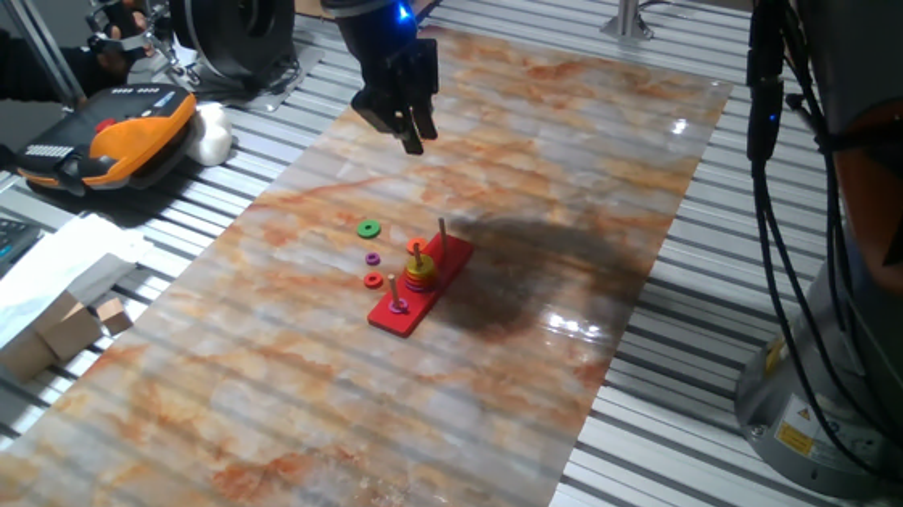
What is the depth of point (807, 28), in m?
0.497
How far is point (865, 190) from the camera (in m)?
0.493
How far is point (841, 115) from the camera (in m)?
0.492
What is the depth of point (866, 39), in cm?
45.8
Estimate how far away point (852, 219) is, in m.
0.510
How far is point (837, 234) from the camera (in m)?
0.539
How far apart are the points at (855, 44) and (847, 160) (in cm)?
7.5
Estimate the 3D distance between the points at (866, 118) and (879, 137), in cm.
1.5
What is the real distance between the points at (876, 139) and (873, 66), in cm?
4.5
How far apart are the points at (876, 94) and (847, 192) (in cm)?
6.9
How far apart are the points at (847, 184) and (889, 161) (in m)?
0.034
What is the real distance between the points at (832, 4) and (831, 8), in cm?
0.4
